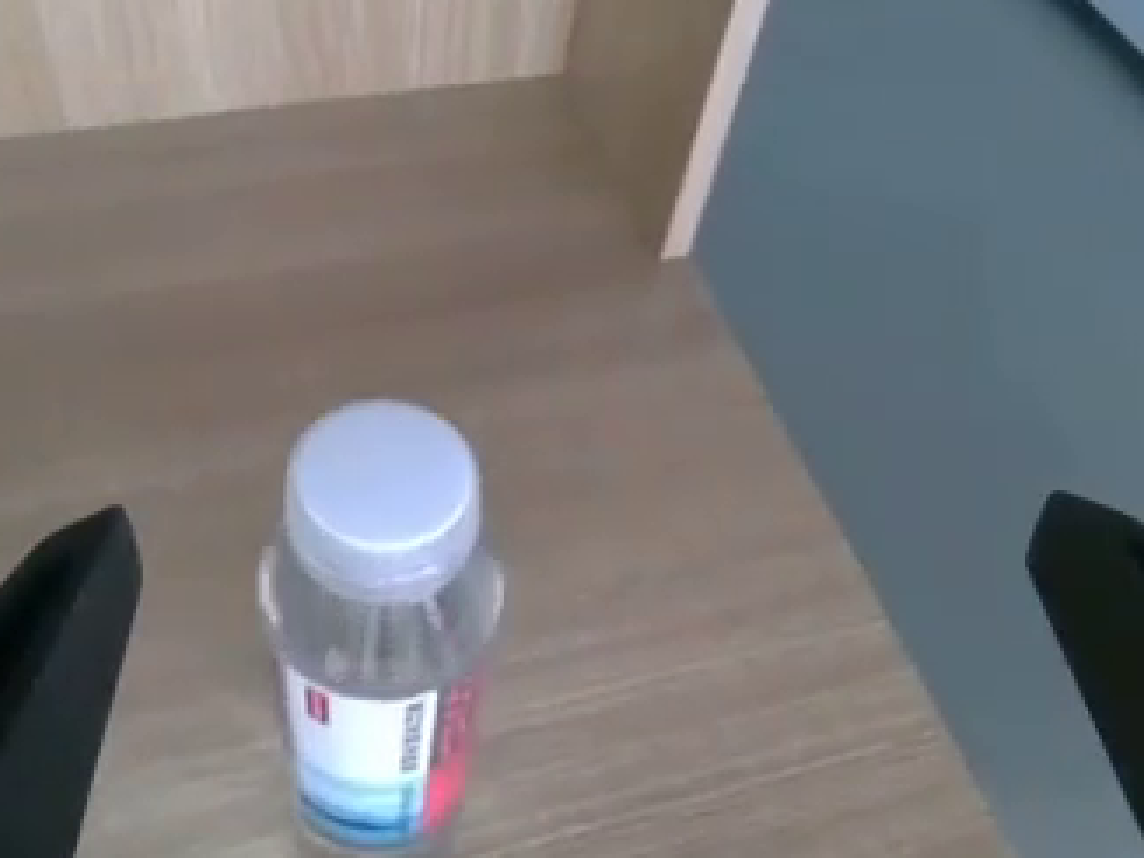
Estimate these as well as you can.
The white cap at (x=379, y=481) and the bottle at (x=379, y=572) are 2 cm apart.
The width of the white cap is 4 cm.
